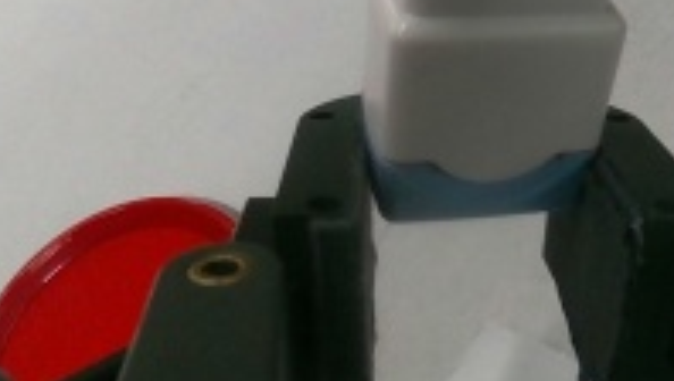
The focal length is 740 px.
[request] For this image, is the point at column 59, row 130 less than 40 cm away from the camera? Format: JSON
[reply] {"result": true}
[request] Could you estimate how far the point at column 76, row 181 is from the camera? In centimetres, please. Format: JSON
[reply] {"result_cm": 22.5}
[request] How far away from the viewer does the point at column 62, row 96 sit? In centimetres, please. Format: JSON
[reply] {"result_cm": 25.2}
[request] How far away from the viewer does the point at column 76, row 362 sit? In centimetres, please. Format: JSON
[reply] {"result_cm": 16.9}
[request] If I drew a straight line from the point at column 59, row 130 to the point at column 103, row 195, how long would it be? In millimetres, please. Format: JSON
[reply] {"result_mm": 38}
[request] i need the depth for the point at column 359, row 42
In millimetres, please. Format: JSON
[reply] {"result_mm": 216}
